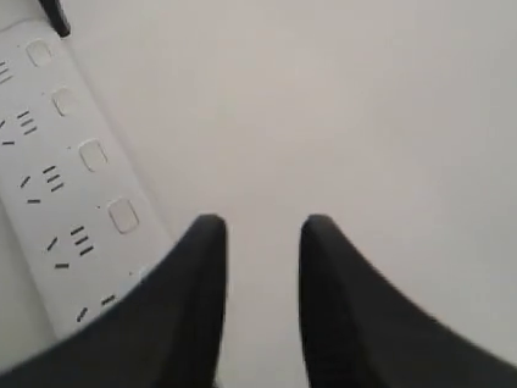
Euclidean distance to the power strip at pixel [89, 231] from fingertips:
8.9 inches
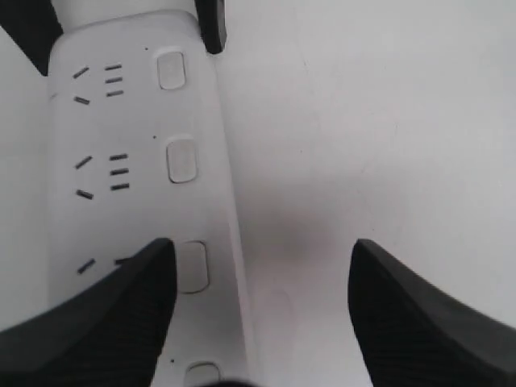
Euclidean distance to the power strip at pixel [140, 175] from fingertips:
2.7 inches
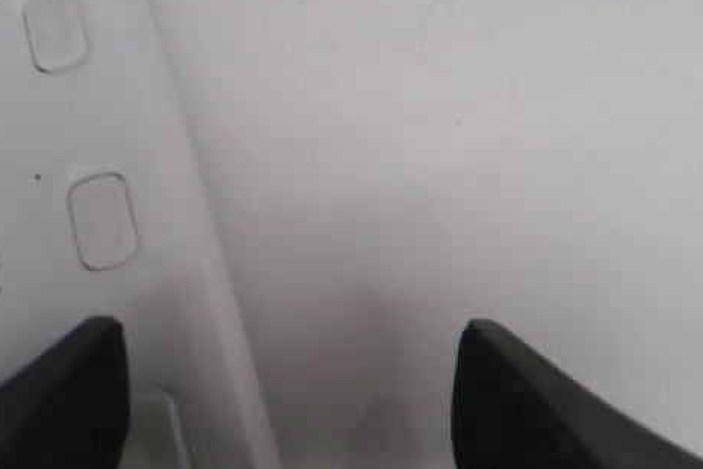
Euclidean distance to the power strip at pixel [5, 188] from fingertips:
2.8 inches
